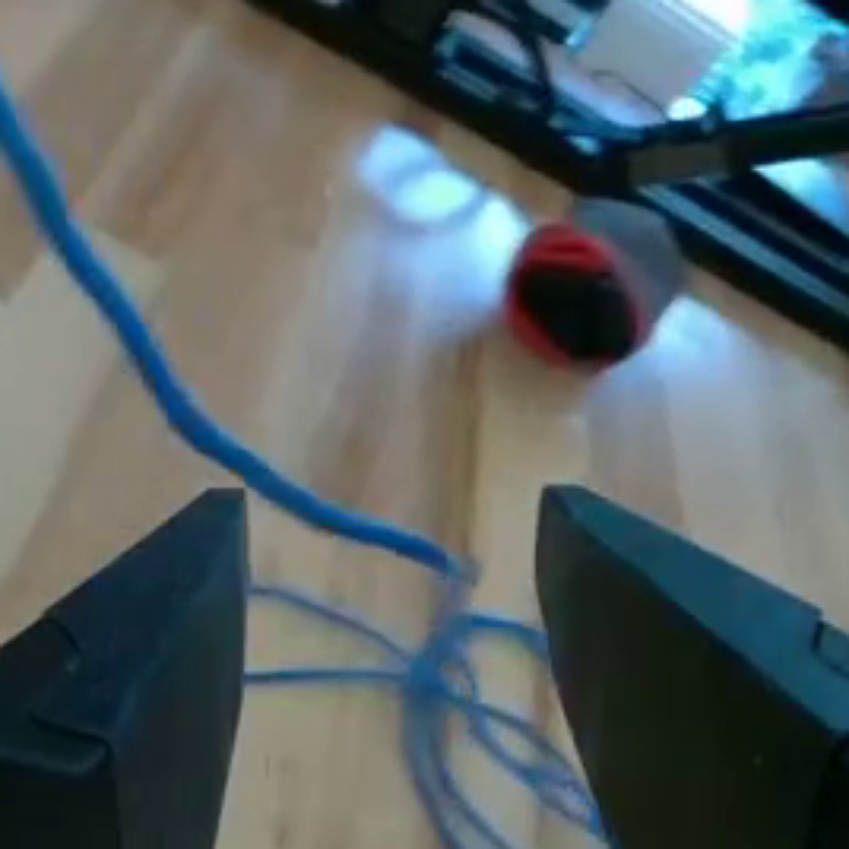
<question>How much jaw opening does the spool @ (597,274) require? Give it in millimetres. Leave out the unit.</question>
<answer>59</answer>
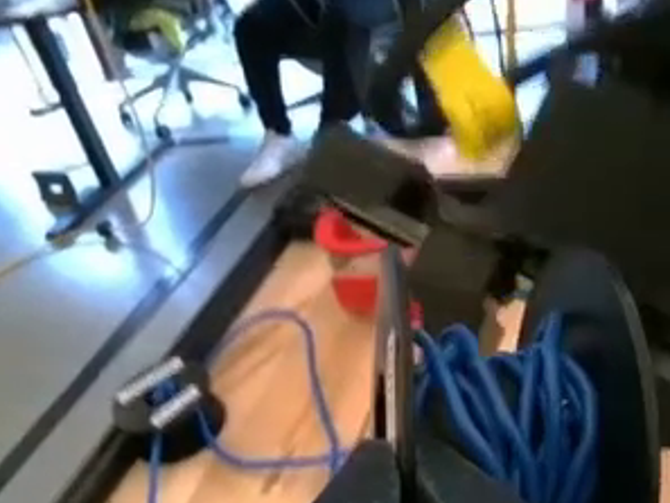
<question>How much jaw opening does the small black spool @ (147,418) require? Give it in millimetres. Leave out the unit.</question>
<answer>60</answer>
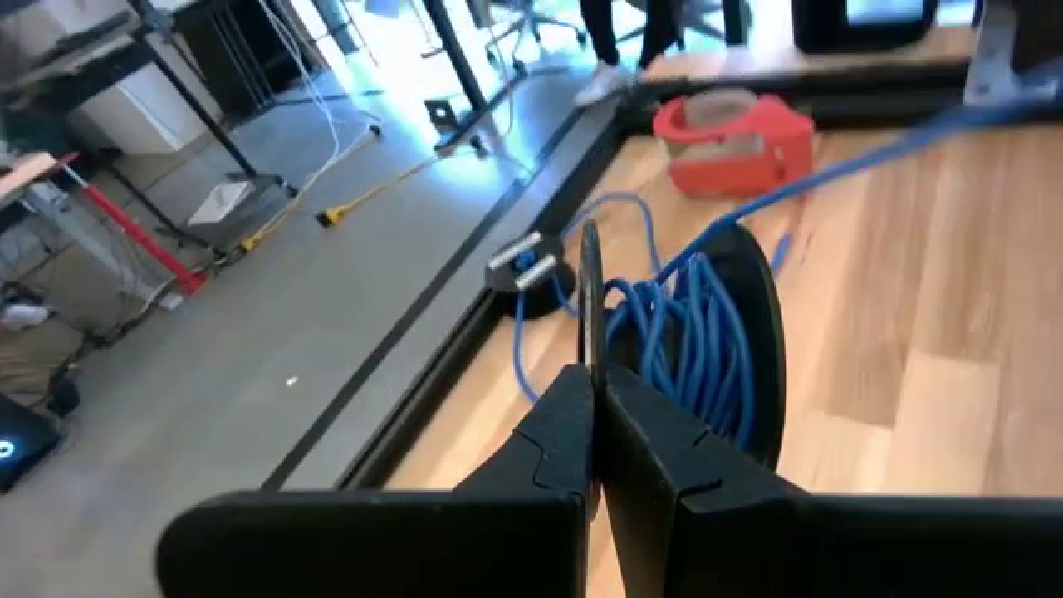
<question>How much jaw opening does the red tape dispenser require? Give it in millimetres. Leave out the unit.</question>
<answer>107</answer>
